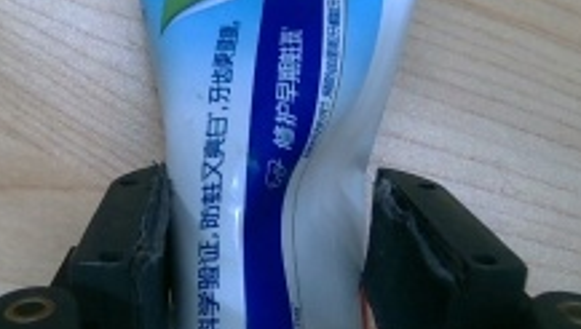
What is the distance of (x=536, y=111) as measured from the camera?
141 millimetres

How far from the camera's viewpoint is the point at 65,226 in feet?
0.375

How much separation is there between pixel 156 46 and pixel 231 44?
1.3 cm

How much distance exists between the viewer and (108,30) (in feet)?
0.413

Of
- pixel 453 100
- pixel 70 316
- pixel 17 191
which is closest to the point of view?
pixel 70 316

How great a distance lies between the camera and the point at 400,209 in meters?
0.088

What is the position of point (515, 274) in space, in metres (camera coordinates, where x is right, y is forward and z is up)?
(0.026, 0.072, -0.013)

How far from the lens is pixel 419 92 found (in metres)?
0.136

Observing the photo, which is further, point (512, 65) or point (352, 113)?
point (512, 65)

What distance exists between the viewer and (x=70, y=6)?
4.94 inches

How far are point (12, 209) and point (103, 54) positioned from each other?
3.8 cm

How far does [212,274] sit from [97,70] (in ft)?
0.212

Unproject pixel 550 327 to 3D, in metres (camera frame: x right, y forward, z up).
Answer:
(0.029, 0.068, -0.018)

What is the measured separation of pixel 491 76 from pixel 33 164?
104mm

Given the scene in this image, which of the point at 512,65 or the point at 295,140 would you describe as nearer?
the point at 295,140

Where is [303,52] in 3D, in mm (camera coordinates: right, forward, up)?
(2, 88, 17)

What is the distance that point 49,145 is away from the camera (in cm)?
11.8

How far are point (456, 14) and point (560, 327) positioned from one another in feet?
0.302

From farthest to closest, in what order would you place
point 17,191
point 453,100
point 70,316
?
1. point 453,100
2. point 17,191
3. point 70,316

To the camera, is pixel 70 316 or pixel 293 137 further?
pixel 293 137

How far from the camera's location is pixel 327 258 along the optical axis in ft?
0.284

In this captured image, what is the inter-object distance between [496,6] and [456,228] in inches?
3.32

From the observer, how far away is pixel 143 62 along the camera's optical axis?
126 mm
